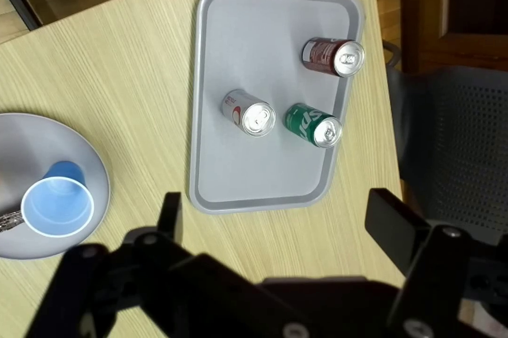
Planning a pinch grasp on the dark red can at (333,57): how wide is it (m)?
0.054m
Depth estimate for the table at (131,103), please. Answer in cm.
56.9cm
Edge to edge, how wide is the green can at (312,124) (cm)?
5.4cm
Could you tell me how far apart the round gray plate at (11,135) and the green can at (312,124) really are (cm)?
48.0cm
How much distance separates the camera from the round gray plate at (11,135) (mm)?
535mm
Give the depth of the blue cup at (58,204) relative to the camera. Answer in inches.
21.7in
